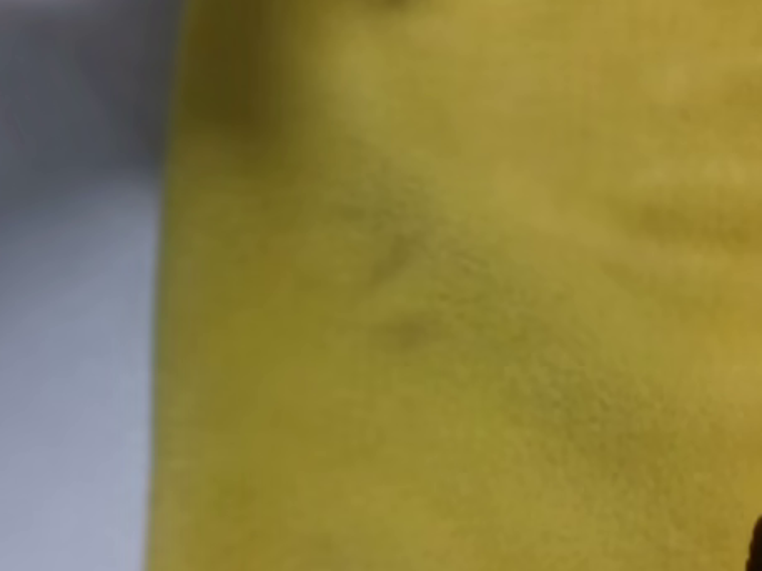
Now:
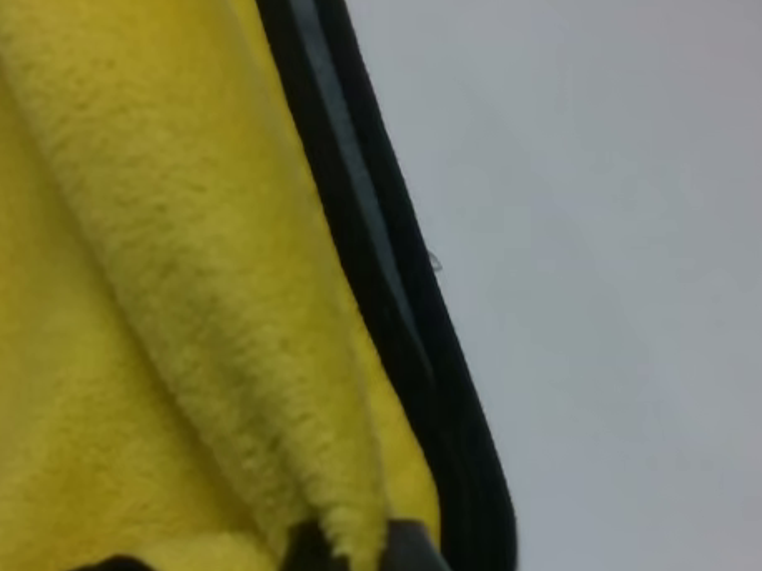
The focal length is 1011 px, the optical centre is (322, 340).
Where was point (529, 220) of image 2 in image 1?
out of view
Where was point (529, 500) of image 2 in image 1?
out of view
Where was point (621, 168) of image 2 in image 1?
out of view
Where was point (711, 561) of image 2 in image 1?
out of view
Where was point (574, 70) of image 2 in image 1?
out of view
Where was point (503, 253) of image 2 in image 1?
out of view
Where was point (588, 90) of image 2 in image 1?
out of view
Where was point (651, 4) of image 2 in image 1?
out of view
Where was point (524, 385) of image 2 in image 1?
out of view
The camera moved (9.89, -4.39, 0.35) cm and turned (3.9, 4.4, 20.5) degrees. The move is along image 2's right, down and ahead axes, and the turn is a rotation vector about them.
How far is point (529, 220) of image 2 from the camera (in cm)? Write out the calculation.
Match in image 1: out of view, so can't triangulate
Estimated depth ~ 26.9 cm
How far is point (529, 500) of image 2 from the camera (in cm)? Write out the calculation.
Match in image 1: out of view, so can't triangulate
Estimated depth ~ 24.0 cm
